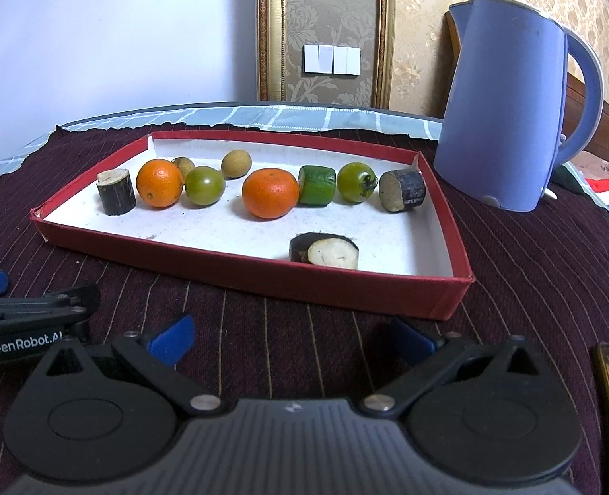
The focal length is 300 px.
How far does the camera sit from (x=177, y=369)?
0.128 meters

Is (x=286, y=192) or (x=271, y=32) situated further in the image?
(x=271, y=32)

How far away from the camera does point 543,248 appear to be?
0.211m

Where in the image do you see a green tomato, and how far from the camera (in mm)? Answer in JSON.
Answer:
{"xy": [205, 186], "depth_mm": 225}

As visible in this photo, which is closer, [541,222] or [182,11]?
[541,222]

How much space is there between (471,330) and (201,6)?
1017 mm

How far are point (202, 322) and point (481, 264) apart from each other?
19.6 centimetres

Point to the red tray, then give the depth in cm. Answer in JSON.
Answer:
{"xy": [257, 277], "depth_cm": 15.4}

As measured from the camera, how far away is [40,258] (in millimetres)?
181

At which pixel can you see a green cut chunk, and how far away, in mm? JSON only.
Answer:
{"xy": [318, 184], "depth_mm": 224}

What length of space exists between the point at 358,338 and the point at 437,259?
8.1 cm

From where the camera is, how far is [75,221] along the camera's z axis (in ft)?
0.704

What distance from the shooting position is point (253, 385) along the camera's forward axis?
0.126 m

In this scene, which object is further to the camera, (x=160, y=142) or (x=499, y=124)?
(x=160, y=142)

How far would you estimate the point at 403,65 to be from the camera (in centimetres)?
82.4

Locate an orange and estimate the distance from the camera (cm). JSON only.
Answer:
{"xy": [159, 182], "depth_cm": 21.6}

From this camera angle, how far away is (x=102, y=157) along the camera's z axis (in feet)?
1.145

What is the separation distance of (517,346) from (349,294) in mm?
93

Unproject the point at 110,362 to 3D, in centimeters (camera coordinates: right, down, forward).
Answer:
(-5.8, 3.5, 7.0)

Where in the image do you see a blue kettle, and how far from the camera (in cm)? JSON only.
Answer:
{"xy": [512, 112], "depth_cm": 21.8}

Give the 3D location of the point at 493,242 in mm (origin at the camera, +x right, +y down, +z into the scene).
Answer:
(161, -4, 216)

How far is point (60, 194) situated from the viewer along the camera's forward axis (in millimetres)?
199
